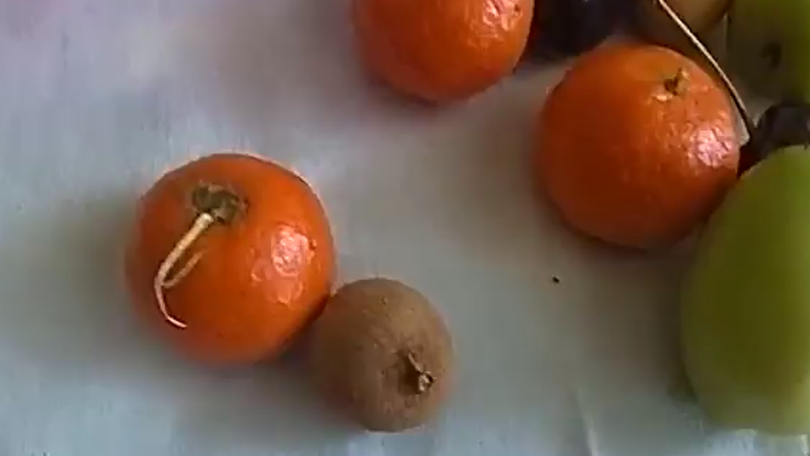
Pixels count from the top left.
### A guess about which side of the tangerine at (228, 245) the small tan round fruit at (380, 349) is on turned out correct. Which side was guessed, left or right?
right

### Knock the small tan round fruit at (380, 349) into the tangerine at (228, 245): which way does the tangerine at (228, 245) go on camera, right or left?
left

### Viewed upside down, would the tangerine at (228, 245) look higher in the photo than the small tan round fruit at (380, 349)?
no

